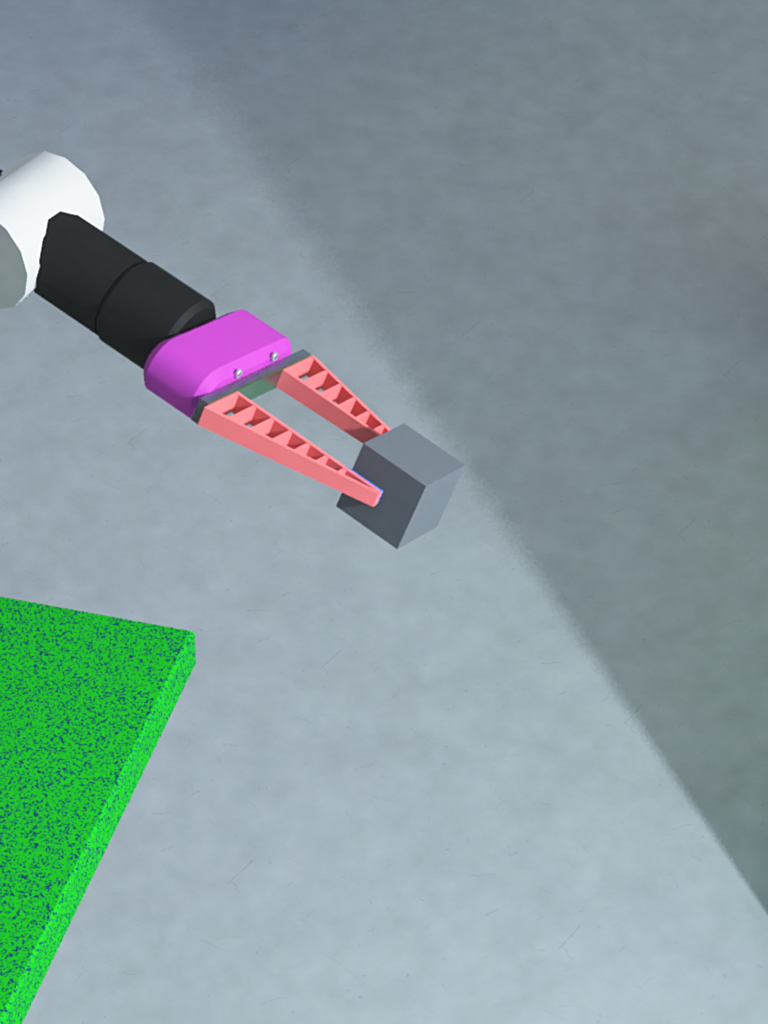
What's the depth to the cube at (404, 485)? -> 1.34 m.
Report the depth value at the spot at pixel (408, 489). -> 1.34 m.
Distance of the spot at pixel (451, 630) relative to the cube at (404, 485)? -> 1.81 m.
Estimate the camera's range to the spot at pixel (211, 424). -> 1.35 m.
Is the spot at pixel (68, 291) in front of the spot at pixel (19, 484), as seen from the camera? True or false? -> True.
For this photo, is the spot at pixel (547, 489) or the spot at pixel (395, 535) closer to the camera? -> The spot at pixel (395, 535).
